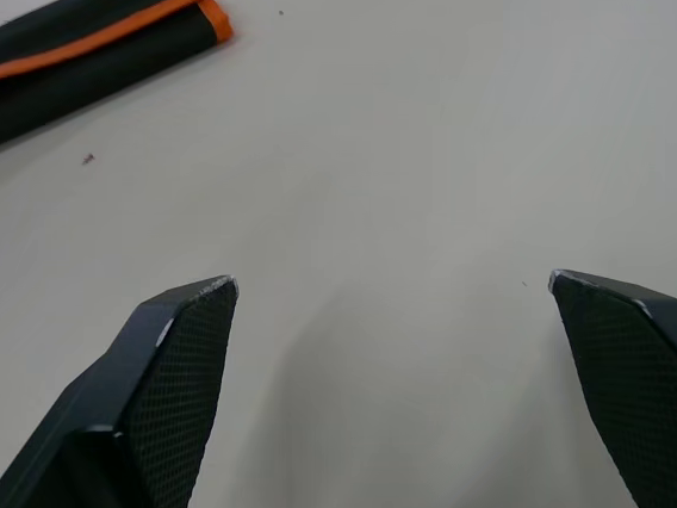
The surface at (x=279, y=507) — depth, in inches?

4

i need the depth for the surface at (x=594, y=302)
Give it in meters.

0.08

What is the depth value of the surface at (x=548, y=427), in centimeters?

9

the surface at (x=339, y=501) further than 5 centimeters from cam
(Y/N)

Y

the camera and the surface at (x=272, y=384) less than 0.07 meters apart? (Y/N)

N

